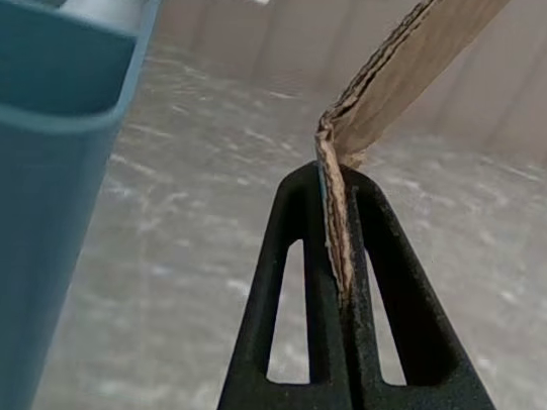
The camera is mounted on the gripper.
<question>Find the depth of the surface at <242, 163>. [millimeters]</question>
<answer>591 millimetres</answer>
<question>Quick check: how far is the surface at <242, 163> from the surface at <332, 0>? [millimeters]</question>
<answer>224 millimetres</answer>
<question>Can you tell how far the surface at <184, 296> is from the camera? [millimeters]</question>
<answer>423 millimetres</answer>
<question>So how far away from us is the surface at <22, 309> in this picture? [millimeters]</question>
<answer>246 millimetres</answer>
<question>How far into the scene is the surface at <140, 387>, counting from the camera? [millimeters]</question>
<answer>354 millimetres</answer>
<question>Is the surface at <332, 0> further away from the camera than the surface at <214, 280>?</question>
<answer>Yes</answer>
